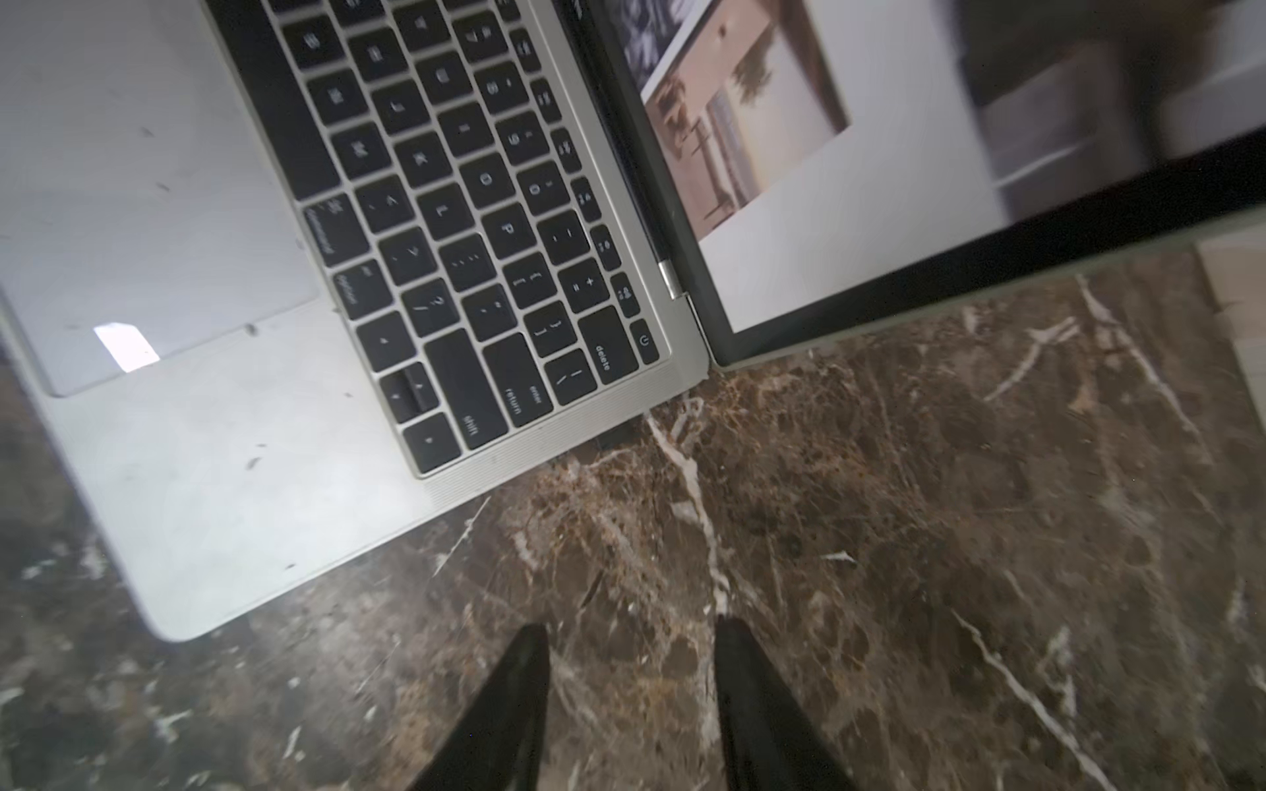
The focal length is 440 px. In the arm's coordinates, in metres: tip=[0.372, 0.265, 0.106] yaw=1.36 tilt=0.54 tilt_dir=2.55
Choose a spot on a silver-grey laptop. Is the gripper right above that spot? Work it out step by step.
Silver-grey laptop: at (384, 240)
Going straight down, the gripper lands at: (586, 533)
Error right in the picture: about -0.075 m
Error up in the picture: about 0.105 m
Picture right, in the arm's axes = (cos(yaw), sin(yaw)) = (cos(1.36), sin(1.36)) = (0.209, 0.978)
Picture up, in the arm's axes = (-sin(yaw), cos(yaw)) = (-0.978, 0.209)
Move = error right * picture right + error up * picture up = -0.075 * (0.209, 0.978) + 0.105 * (-0.978, 0.209) = (-0.118, -0.051) m
Target = tip + move = (0.372, 0.265) + (-0.118, -0.051) = (0.254, 0.214) m
Distance to move = sqrt((-0.118)^2 + (-0.051)^2) = 0.129 m
Lined up (within 0.02 m)? 0.129 >= 0.02, so no
